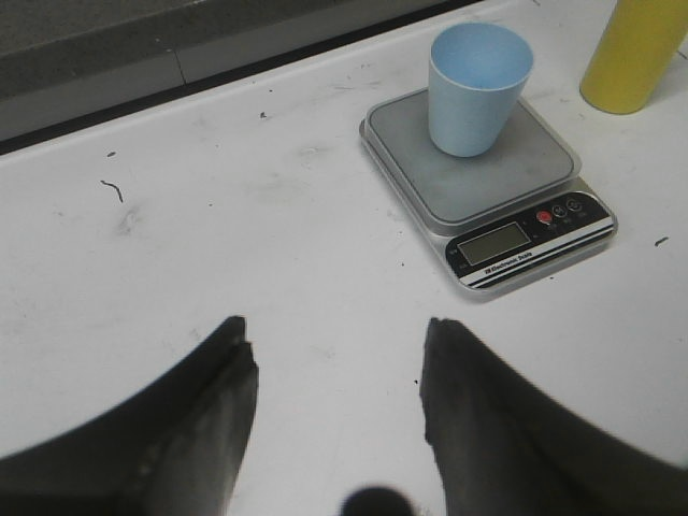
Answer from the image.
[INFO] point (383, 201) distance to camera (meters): 0.464
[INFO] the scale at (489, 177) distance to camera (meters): 0.429
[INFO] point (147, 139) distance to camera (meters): 0.507
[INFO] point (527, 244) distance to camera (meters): 0.411
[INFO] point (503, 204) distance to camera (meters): 0.415
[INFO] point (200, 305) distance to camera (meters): 0.408
